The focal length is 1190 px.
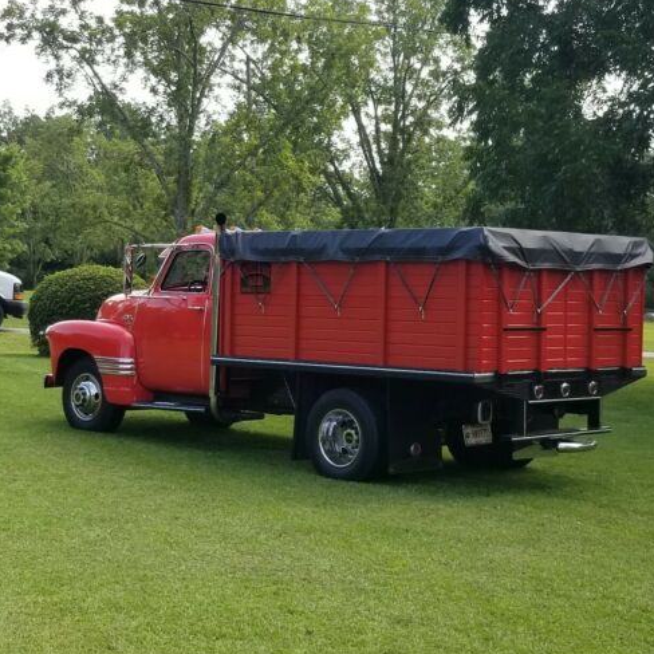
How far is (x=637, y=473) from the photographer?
37.0ft

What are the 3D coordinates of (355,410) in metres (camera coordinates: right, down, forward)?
(0.25, 0.73, 10.32)

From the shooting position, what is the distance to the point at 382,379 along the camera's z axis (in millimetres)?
10252

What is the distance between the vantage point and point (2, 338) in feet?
85.7

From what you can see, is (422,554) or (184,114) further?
(184,114)

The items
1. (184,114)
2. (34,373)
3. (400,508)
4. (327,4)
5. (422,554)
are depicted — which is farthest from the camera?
(327,4)

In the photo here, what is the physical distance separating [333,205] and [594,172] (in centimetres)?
3186

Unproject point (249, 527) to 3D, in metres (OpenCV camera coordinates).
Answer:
(-0.53, 1.38, 8.20)

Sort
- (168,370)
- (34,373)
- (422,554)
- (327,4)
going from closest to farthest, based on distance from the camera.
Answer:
1. (422,554)
2. (168,370)
3. (34,373)
4. (327,4)

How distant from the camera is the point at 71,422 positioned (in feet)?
43.7

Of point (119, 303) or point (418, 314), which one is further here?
point (119, 303)

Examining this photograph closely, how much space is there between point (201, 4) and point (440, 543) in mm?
25315

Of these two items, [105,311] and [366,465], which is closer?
[366,465]

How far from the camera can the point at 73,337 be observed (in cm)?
1312

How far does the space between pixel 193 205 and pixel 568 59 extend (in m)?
16.3

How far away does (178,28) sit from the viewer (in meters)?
31.5

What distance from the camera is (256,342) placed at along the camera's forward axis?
11.2 meters

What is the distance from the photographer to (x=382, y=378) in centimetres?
1010

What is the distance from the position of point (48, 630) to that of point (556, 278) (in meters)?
5.85

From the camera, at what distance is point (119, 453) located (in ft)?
37.9

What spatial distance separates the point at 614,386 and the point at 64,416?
6666 millimetres

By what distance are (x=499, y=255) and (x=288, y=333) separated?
7.77 ft

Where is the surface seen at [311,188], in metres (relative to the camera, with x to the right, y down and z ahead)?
(-0.47, -4.27, 36.89)
